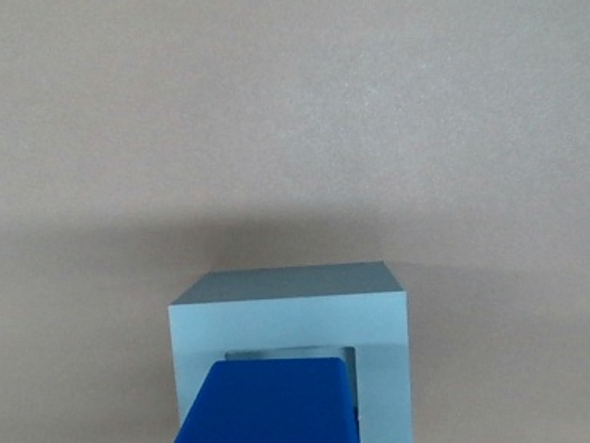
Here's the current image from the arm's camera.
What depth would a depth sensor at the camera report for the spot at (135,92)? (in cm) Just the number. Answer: 29.9
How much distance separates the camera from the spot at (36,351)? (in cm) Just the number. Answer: 31.1
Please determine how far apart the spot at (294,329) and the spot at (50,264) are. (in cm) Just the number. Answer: 15.0
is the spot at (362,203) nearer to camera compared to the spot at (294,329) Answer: No
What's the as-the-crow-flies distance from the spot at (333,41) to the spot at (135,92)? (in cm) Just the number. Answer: 10.0
